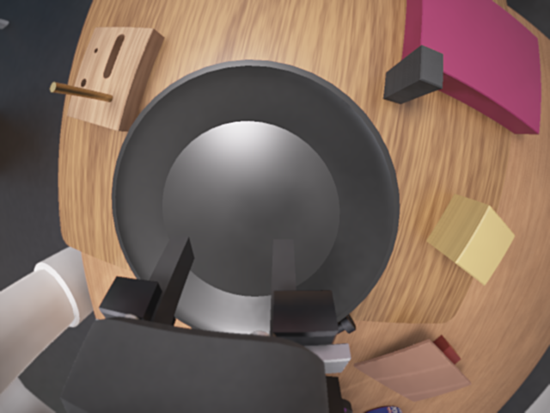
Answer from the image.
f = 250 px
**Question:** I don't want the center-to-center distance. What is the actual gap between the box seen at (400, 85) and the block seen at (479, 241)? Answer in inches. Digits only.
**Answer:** 3.3

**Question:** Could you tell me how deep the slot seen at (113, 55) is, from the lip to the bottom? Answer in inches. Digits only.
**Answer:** 0.4

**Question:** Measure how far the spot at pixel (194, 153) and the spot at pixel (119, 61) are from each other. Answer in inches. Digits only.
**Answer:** 3.9

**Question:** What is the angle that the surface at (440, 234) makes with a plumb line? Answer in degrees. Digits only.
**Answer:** 0

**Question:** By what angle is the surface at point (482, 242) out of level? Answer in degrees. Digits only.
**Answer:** 0

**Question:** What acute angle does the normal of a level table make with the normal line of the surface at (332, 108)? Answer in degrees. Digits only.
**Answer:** 27

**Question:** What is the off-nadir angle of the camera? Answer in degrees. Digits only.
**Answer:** 13

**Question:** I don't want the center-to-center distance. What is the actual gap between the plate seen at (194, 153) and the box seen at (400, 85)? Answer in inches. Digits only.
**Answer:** 1.0

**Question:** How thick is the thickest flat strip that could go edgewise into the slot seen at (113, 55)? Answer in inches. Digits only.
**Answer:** 0.4

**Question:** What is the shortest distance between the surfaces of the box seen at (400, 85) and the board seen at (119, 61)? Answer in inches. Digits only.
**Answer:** 6.8

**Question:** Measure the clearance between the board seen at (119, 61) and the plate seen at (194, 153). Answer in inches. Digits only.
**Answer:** 0.3

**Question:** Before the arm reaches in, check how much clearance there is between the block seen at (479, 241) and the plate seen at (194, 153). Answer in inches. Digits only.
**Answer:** 1.5

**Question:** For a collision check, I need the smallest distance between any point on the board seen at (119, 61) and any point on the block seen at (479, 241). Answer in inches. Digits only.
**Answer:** 10.1

